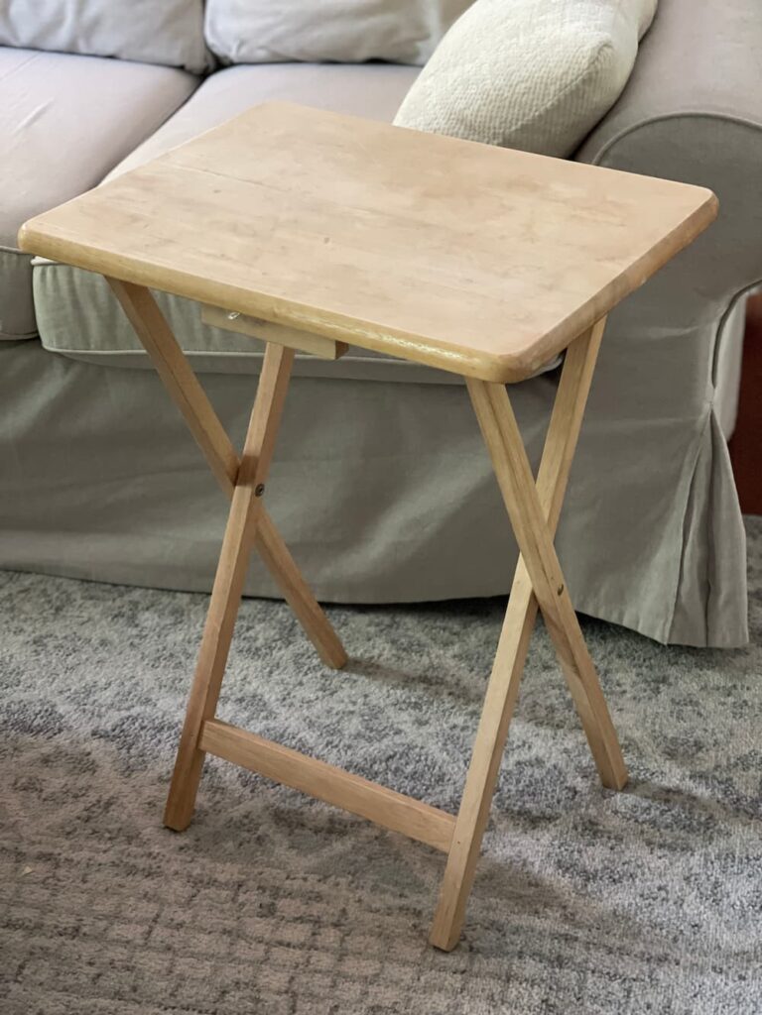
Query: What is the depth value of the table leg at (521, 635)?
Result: roughly 5.4 ft
